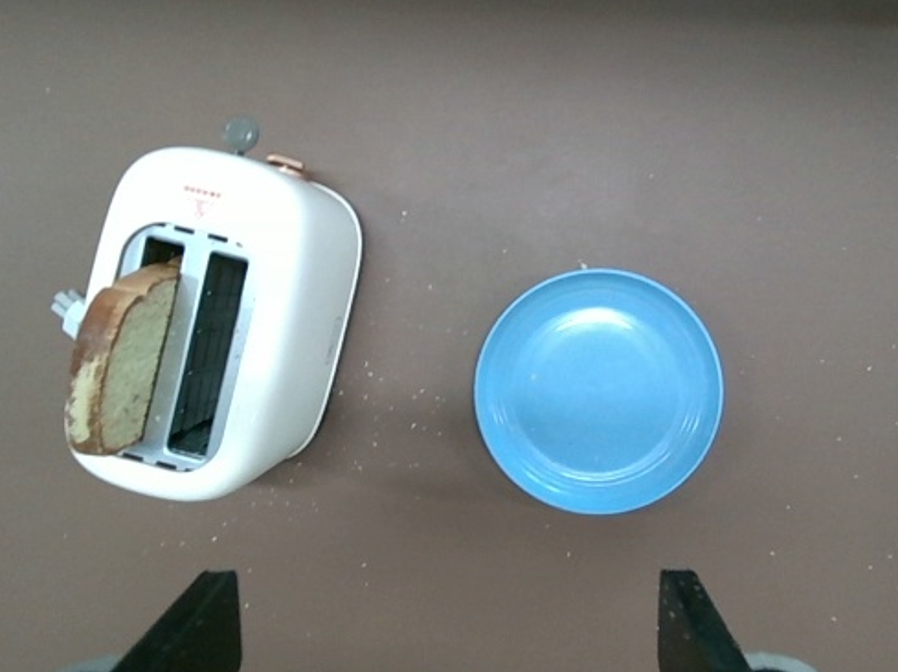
Q: Which side edge of the image is the toaster not close to, right or left?
A: right
Q: Would a small leftward step of the gripper, as seen by the wrist camera, shrink its side-to-side gap to the toaster?
A: yes
Q: Would the blue plate seen at (597, 377) be on the left or right hand side of a person looking over the camera's shoulder?
A: right
